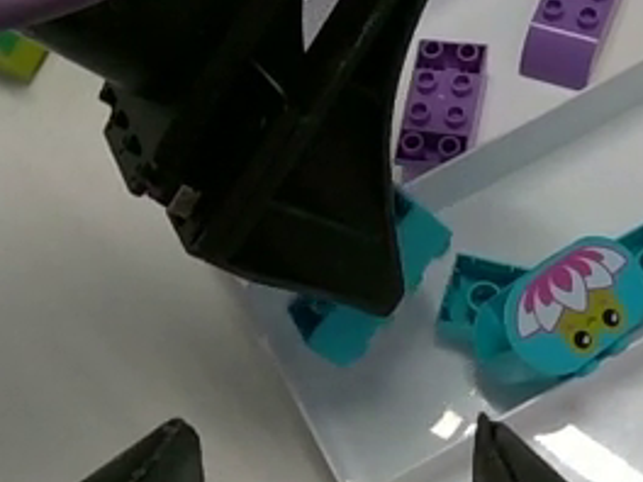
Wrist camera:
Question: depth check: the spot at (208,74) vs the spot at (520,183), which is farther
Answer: spot at (520,183)

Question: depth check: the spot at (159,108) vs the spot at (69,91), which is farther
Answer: spot at (69,91)

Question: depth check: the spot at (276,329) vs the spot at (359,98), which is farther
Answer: spot at (276,329)

